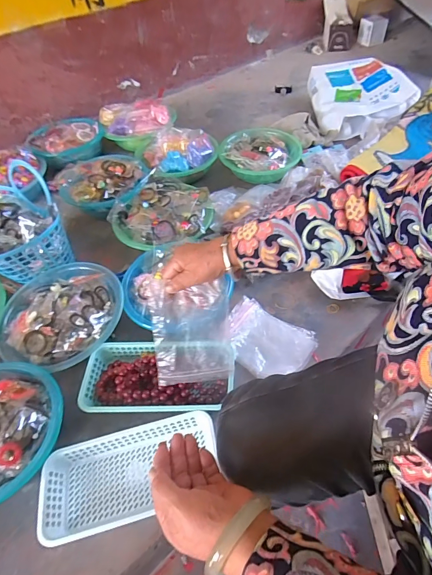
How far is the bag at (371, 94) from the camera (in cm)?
120.8
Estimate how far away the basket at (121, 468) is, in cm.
55.1
